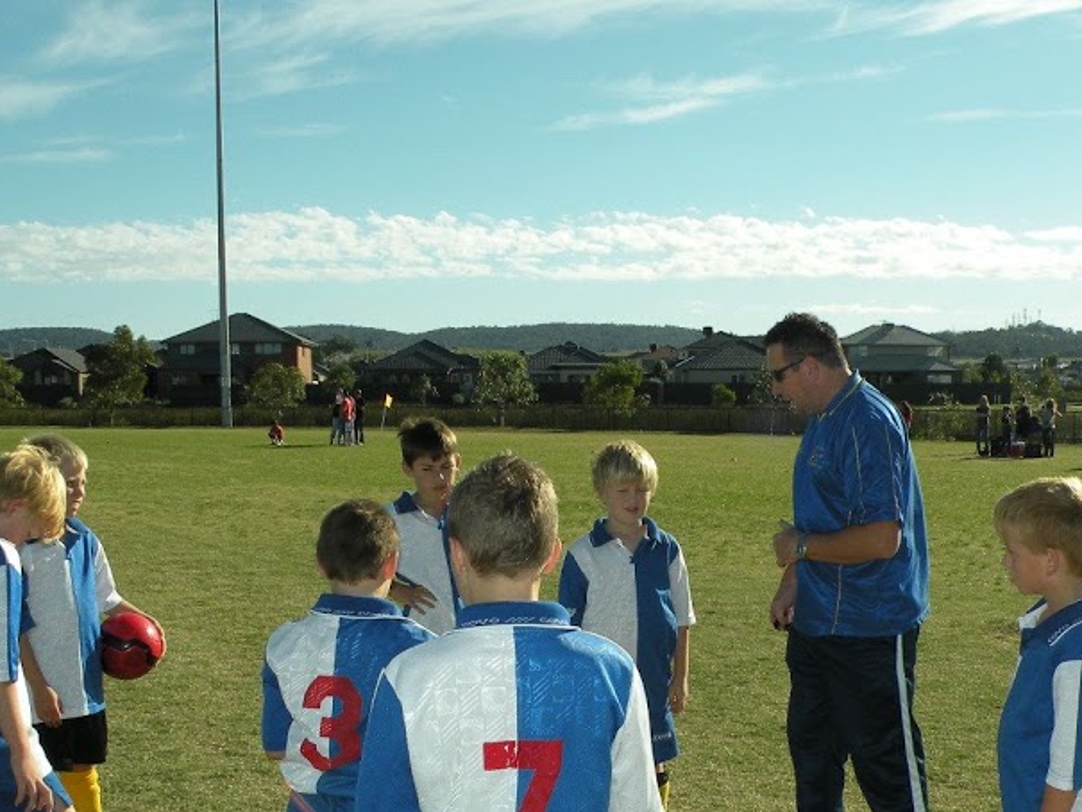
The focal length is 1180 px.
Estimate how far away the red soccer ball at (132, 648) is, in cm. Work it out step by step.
Endpoints: (130, 608), (130, 681)
Physical span ≈ 32.9 cm
Apparent span = 681 - 608 = 73 px
Distance from the camera = focal length × physical span / apparent span = 1180 × 32.9 / 73 = 531.8 cm
